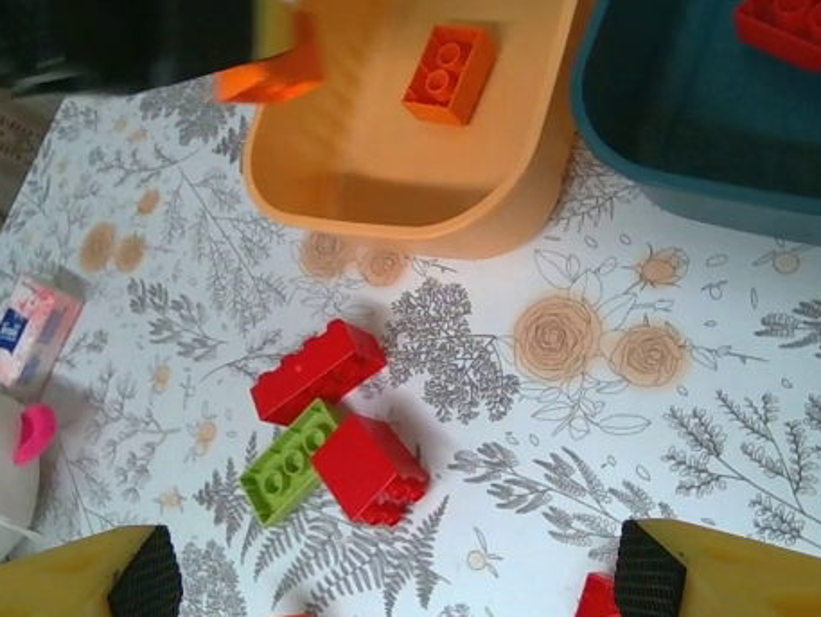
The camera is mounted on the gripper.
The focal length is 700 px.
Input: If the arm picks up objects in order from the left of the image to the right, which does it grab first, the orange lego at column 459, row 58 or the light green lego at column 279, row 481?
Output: The light green lego.
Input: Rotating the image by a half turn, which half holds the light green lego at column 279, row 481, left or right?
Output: Right.
